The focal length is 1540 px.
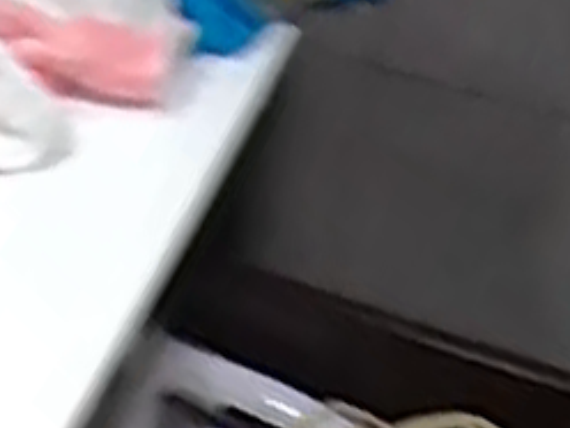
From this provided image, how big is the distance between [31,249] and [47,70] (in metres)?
0.078

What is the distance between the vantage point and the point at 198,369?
932mm

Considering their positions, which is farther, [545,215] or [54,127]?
[545,215]

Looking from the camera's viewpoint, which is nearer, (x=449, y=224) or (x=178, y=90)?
(x=178, y=90)

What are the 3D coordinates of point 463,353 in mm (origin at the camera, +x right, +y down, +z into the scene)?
(106, 83, 929)

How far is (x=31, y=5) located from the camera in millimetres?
648

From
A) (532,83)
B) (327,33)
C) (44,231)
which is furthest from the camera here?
(327,33)

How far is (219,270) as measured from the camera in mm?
989

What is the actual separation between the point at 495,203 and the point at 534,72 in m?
0.146

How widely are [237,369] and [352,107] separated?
0.626 feet

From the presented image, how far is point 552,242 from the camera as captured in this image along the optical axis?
100.5cm

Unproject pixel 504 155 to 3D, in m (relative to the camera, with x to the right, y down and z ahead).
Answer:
(0.134, -0.036, 0.954)

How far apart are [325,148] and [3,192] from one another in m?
0.457

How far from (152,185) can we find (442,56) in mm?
378

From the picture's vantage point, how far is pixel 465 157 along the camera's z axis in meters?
0.979

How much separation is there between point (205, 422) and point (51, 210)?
0.348 metres

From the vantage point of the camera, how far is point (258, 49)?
681mm

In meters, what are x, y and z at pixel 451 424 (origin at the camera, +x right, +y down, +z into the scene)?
(0.098, 0.124, 0.922)

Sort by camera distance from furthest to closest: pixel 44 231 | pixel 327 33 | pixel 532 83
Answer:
1. pixel 327 33
2. pixel 532 83
3. pixel 44 231

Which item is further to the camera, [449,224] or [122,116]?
[449,224]

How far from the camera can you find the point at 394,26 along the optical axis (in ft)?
3.036

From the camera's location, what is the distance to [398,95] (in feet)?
3.179

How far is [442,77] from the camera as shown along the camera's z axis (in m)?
0.937
